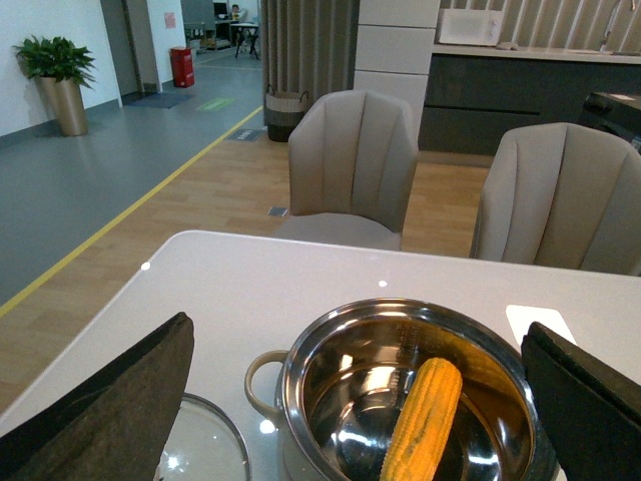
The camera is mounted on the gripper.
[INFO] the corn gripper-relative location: Right by 7.5 cm / down by 22.4 cm / forward by 12.8 cm.
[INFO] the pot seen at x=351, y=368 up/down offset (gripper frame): Down by 26.6 cm.
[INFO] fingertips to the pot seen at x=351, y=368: 35.7 cm.
